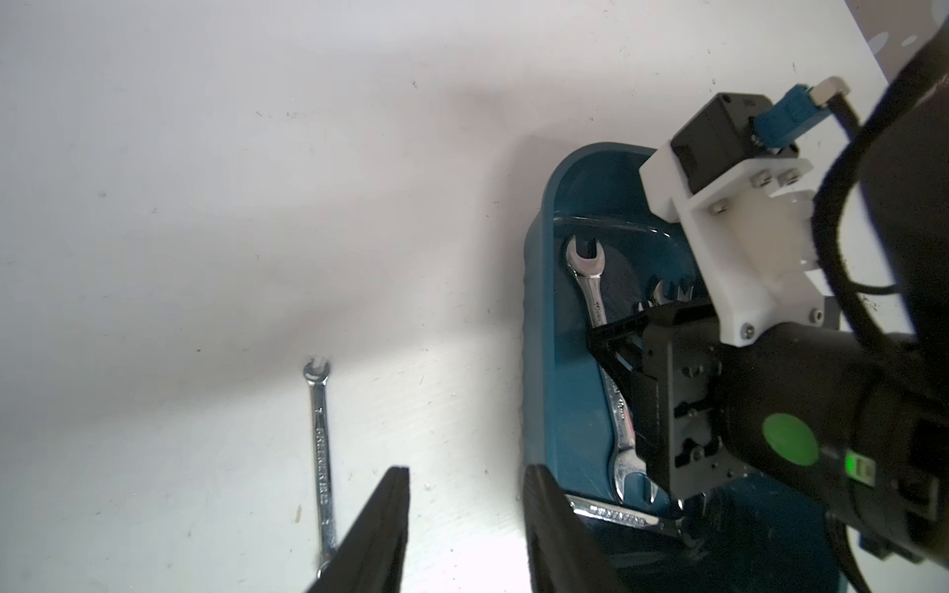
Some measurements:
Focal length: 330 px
How far in front of the end effector tip, along its axis, is the small wrench seen at (318, 369)?
1) 16.1 cm 2) 9.3 cm 3) 47.6 cm 4) 27.7 cm
Answer: 2
If the gripper moves 4 cm in the direction it points, is it still short of the larger wrench seen at (621, 464), or not?
1) Yes 2) No
Answer: 1
How far do I shift left or right to line up with the larger wrench seen at (621, 464)?
1) left 9.8 cm 2) right 9.8 cm
Answer: 2
